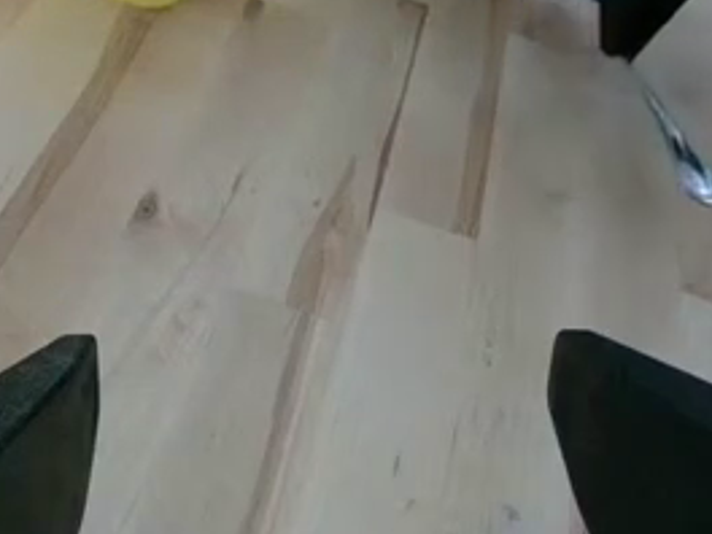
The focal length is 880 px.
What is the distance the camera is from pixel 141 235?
317mm

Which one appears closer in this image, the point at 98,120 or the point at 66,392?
the point at 66,392

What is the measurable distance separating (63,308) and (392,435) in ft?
0.389

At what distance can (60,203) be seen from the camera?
12.37 inches

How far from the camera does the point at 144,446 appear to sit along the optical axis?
0.882 feet

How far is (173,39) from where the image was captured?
1.277ft

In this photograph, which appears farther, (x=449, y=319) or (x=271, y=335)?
(x=449, y=319)

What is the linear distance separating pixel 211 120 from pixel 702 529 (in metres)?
0.308

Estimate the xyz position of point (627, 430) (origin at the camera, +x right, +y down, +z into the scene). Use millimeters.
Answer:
(27, 17, 94)

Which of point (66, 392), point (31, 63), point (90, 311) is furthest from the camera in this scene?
point (31, 63)

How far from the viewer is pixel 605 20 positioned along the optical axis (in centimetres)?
44.1

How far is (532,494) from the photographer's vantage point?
0.984 ft

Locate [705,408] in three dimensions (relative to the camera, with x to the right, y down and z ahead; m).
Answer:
(0.033, 0.013, 0.088)

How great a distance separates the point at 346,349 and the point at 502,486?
0.068m

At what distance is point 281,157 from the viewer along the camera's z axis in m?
0.362

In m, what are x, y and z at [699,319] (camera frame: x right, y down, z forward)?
(0.137, 0.021, 0.373)

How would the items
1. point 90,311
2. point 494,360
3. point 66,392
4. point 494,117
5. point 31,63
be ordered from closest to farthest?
point 66,392
point 90,311
point 494,360
point 31,63
point 494,117

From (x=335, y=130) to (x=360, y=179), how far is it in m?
0.029

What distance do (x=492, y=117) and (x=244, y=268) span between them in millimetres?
159

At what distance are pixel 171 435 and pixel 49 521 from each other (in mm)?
192

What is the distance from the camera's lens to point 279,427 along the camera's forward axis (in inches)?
11.30

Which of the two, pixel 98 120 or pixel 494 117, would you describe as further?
pixel 494 117

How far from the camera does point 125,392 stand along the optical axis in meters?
0.277
